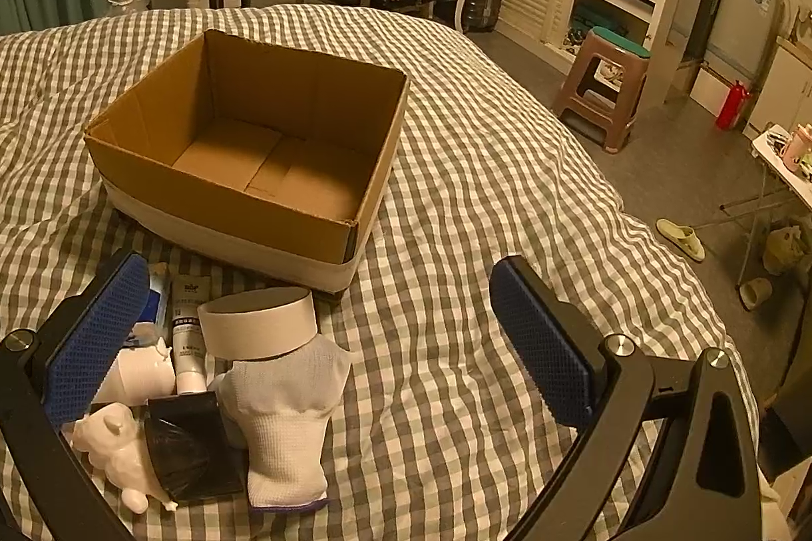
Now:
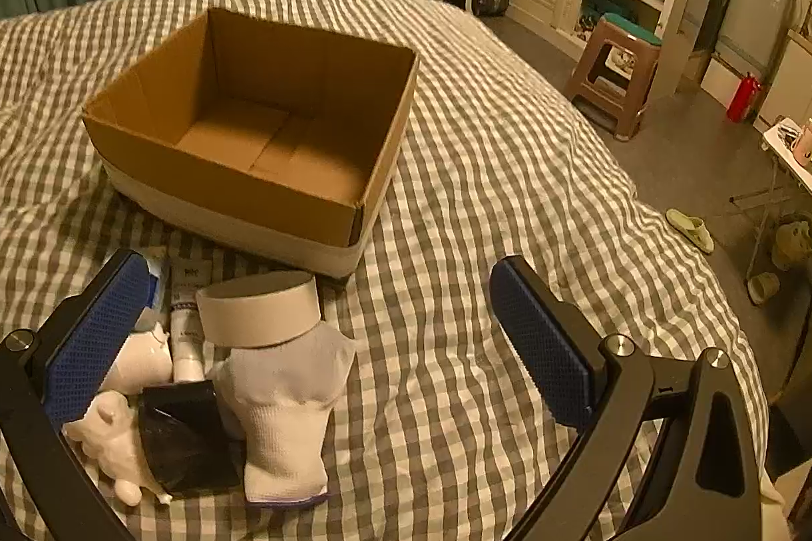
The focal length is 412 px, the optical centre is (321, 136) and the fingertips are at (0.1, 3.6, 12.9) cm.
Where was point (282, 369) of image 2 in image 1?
[282, 380]
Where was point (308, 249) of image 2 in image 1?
[303, 265]
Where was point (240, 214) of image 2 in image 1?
[238, 233]
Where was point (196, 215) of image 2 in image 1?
[194, 233]
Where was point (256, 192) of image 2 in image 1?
[252, 211]
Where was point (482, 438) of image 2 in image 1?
[475, 444]
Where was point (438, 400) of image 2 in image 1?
[431, 408]
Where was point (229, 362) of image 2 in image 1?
[230, 374]
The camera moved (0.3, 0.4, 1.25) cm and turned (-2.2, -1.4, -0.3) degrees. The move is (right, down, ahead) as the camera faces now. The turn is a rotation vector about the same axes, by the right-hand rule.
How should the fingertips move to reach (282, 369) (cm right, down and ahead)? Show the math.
Same point in image 1: (282, 380)
Lens distortion: too large to triangulate
Depth by eye ~ 20.0 cm
Right of the camera ~ -2.2 cm
Down from the camera ~ 12.9 cm
Offset = (right, down, depth) - fingertips = (-2.2, 12.9, 20.0) - (0.1, 3.6, 12.9) = (-2.3, 9.3, 7.1) cm
Between the fingers? no
